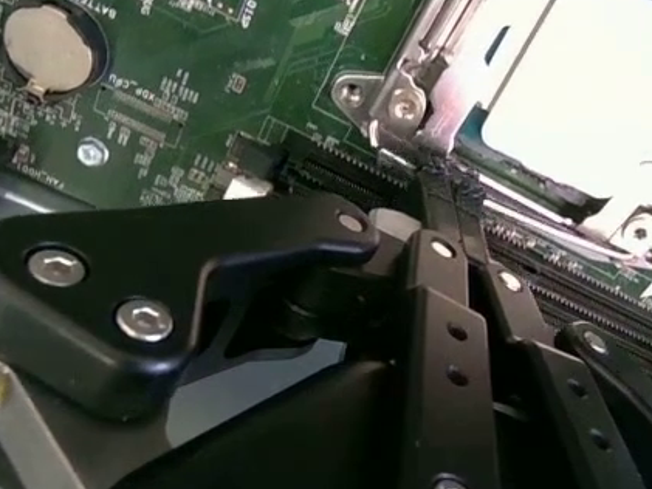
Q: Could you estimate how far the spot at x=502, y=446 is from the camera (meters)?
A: 0.083 meters
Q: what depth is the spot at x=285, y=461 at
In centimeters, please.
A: 6.8 centimeters
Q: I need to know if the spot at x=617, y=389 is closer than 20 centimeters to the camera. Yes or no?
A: yes
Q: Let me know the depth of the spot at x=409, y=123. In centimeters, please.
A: 14.5 centimeters
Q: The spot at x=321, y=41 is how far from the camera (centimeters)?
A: 14.3 centimeters
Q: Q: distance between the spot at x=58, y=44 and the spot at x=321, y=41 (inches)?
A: 2.3 inches
